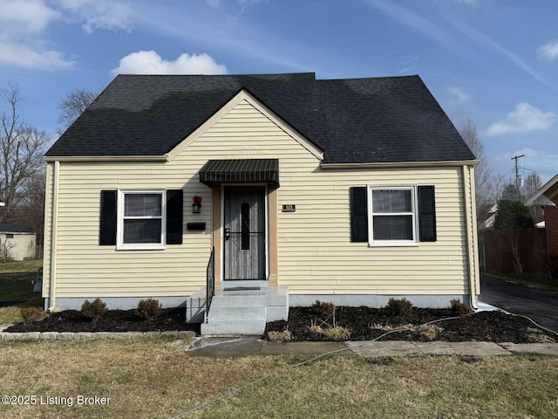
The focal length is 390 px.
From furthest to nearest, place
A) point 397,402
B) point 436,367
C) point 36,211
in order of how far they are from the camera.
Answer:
1. point 36,211
2. point 436,367
3. point 397,402

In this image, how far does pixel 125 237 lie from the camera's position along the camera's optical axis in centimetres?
866

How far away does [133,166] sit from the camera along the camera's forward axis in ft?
28.8

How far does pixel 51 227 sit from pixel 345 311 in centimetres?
673

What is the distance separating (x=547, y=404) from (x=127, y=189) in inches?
321

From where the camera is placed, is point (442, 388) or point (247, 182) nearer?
point (442, 388)

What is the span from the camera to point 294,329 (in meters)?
6.82

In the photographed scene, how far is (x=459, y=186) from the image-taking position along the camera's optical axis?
8.59 metres

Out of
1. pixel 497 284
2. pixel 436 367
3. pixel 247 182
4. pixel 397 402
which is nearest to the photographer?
pixel 397 402

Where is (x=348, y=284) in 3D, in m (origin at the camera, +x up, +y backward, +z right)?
(-1.65, -8.52, 1.53)

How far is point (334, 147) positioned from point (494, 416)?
6439 mm

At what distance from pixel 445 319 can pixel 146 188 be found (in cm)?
687

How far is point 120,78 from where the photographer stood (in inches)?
453

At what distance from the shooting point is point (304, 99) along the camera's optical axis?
1078 centimetres

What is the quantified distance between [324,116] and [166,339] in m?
6.65

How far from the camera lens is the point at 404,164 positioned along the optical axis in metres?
8.62

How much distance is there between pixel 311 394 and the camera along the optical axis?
13.8 feet

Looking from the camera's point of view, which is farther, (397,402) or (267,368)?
(267,368)

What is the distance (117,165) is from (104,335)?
12.8 ft

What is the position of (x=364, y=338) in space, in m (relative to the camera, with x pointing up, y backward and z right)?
(-2.15, -6.43, 1.42)

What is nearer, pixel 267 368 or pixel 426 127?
pixel 267 368

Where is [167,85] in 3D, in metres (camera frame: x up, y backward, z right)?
(3.64, -11.38, -3.28)

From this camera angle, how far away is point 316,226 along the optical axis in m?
8.64
